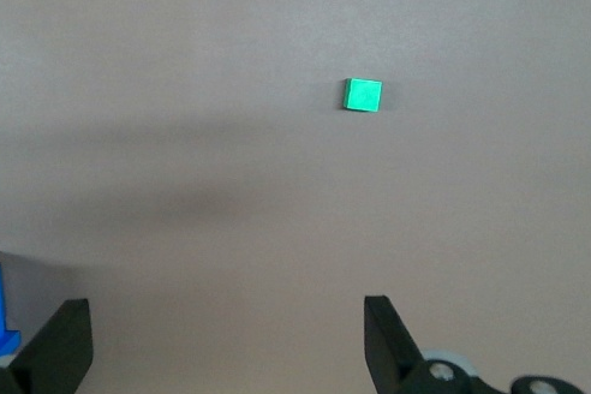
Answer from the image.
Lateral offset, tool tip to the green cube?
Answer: 5.3 inches right.
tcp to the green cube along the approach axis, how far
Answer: 15.1 inches.
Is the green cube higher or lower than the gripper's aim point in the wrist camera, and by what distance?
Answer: 2.5 inches up.
